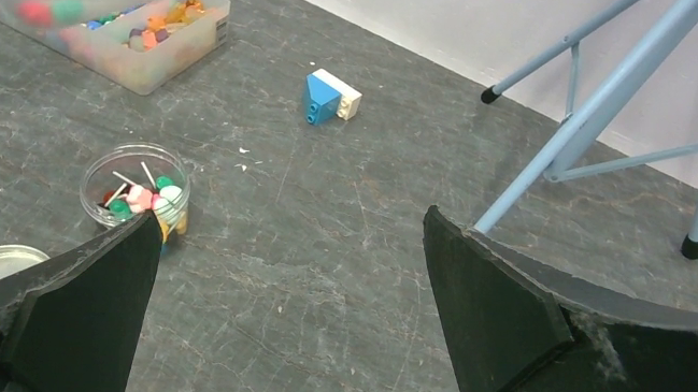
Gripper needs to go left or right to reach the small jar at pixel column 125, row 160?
Left.
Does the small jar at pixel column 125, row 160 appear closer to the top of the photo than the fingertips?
Yes.
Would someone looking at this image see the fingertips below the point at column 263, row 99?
Yes.
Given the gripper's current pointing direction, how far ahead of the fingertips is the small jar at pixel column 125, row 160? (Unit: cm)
17.5 cm.
